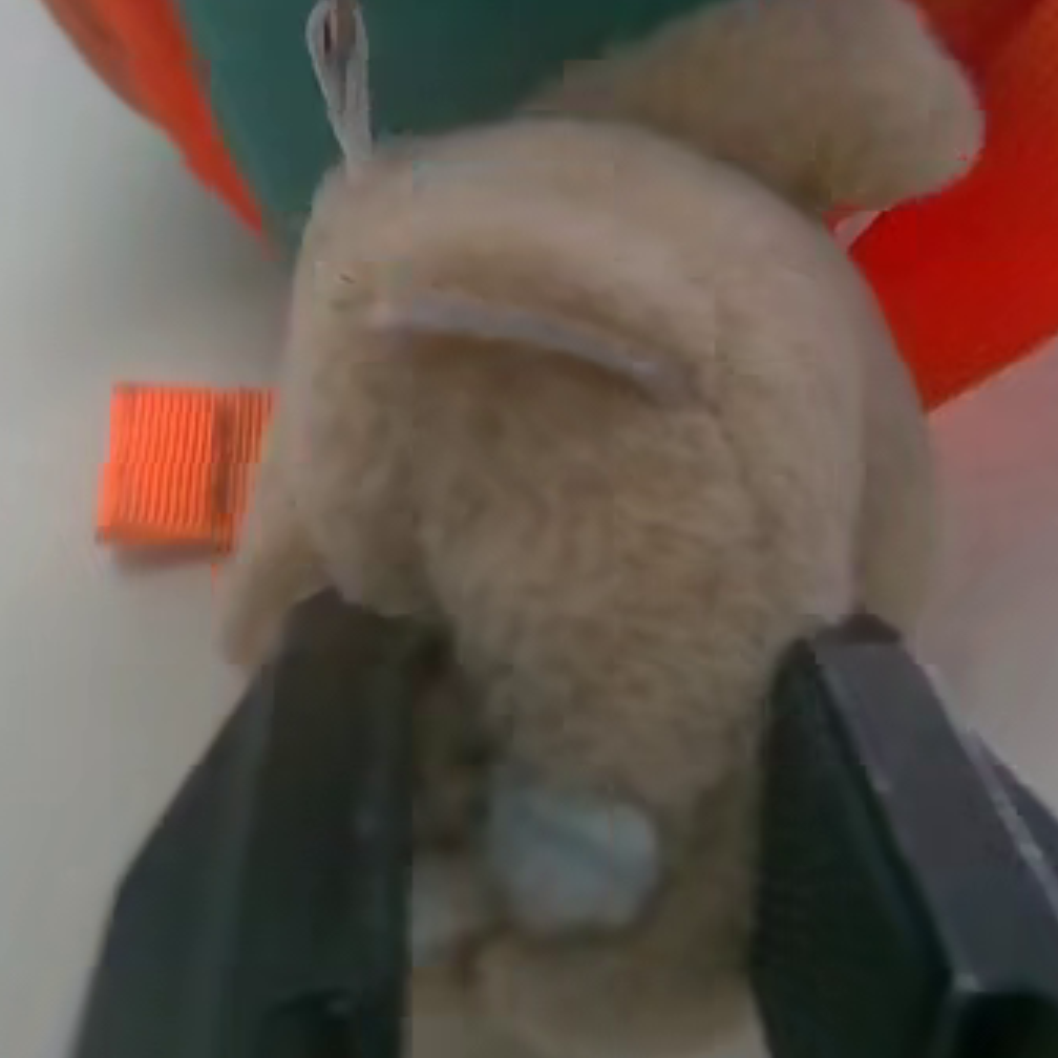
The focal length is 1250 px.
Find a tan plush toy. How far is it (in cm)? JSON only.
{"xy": [618, 467], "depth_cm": 7.6}
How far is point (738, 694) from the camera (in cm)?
7.6
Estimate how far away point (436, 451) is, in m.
0.08
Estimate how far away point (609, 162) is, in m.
0.09
